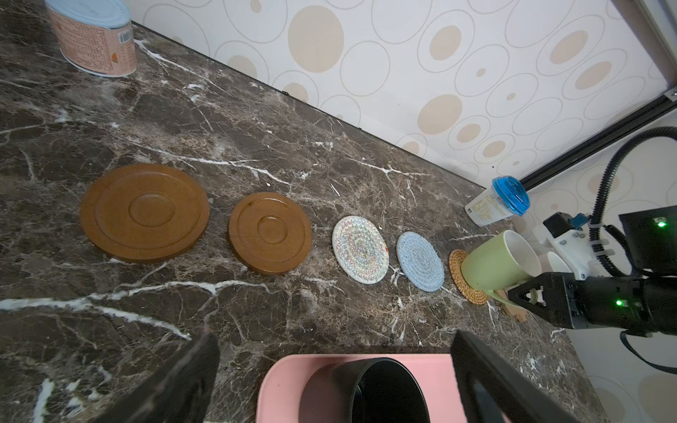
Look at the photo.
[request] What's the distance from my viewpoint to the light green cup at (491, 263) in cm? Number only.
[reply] 41.5
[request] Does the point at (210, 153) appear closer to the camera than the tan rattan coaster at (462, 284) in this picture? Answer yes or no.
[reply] yes
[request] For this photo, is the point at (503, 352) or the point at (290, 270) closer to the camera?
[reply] point at (290, 270)
